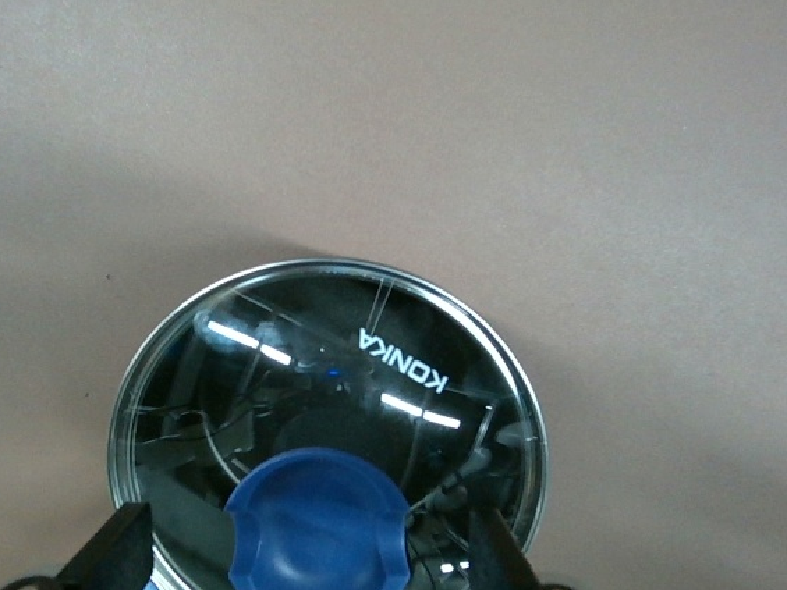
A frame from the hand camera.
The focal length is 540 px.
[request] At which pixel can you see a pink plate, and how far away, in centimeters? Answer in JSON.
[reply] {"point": null, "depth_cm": null}
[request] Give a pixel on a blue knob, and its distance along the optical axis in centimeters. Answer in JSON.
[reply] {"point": [316, 537], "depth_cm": 16.8}
